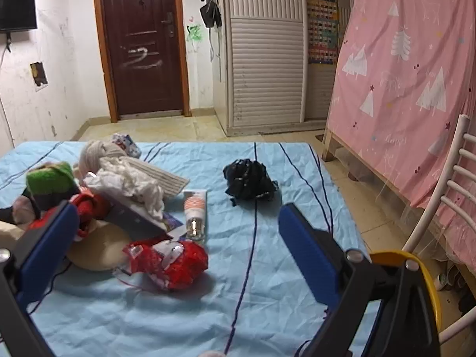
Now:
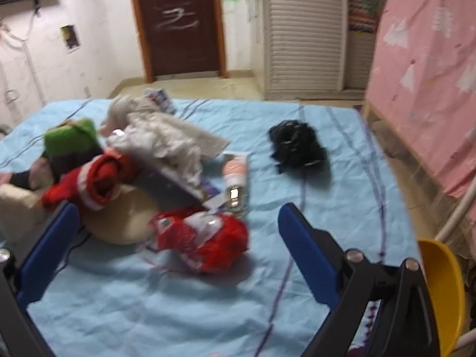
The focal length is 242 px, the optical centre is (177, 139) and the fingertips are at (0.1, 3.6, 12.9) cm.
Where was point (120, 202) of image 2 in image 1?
[96, 235]
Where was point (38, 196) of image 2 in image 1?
[22, 229]
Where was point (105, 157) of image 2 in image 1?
[82, 196]
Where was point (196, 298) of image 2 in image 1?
[167, 311]
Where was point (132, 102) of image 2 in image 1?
[102, 147]
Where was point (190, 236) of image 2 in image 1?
[157, 260]
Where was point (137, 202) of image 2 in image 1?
[110, 235]
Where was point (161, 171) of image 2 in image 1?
[130, 208]
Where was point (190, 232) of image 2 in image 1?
[158, 256]
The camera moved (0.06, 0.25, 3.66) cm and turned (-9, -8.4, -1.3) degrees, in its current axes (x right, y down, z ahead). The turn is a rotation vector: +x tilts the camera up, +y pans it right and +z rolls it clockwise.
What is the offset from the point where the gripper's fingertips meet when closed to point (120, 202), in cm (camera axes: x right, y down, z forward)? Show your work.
In image 1: (96, 235)
Lens distortion: too large to triangulate
Depth by eye ≈ 19.4 cm
Right of the camera ≈ -4.7 cm
Down from the camera ≈ 5.2 cm
From the fingertips = (right, down, depth) - fingertips = (-4.7, 5.2, 19.4) - (0.1, 3.6, 12.9) = (-4.8, 1.6, 6.5) cm
Between the fingers? no
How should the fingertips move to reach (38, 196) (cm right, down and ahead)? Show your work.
In image 1: (22, 229)
Lens distortion: too large to triangulate
Depth by eye ≈ 19.5 cm
Right of the camera ≈ -13.0 cm
Down from the camera ≈ 5.3 cm
From the fingertips = (right, down, depth) - fingertips = (-13.0, 5.3, 19.5) - (0.1, 3.6, 12.9) = (-13.1, 1.7, 6.6) cm
Between the fingers? no
